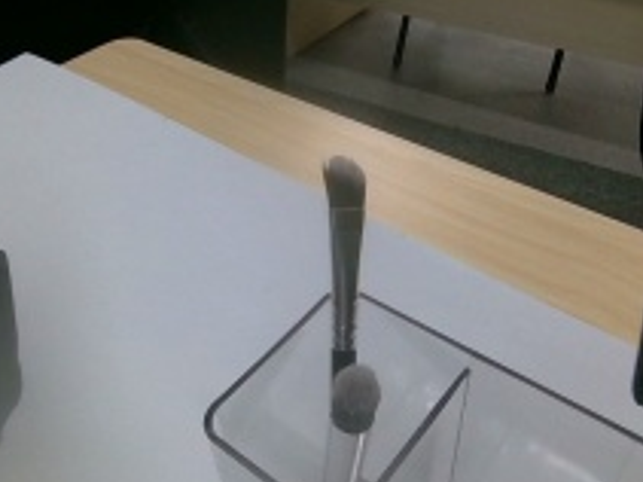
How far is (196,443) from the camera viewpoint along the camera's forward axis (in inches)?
10.56

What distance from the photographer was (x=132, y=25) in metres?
1.146

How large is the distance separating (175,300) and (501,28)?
1300 mm

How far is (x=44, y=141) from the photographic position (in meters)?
0.444

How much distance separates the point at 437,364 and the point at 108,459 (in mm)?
155

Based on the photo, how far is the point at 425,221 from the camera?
0.402 m

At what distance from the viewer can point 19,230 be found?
0.374 m

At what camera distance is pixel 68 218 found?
0.380 metres

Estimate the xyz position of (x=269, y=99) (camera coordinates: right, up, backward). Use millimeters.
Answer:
(-42, 112, -519)

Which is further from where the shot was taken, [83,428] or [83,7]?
[83,7]

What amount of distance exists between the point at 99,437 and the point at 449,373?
0.164 meters

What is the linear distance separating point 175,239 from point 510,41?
1.797 metres

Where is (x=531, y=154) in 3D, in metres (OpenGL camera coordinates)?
(0.478, 0.200, -1.562)

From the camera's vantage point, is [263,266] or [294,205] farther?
[294,205]

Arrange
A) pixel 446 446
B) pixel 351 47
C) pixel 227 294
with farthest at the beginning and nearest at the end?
1. pixel 351 47
2. pixel 227 294
3. pixel 446 446

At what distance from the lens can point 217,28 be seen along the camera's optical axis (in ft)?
4.261

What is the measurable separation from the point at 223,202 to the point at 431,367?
0.228 m

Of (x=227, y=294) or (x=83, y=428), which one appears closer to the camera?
(x=83, y=428)

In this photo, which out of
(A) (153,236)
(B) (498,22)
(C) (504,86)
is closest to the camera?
(A) (153,236)

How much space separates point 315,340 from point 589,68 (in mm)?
1845

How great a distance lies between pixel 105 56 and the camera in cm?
59.3

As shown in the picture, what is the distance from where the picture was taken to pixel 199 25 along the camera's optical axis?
126.0cm

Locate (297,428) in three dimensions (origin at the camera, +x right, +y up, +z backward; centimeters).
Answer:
(-0.7, -5.1, -18.2)
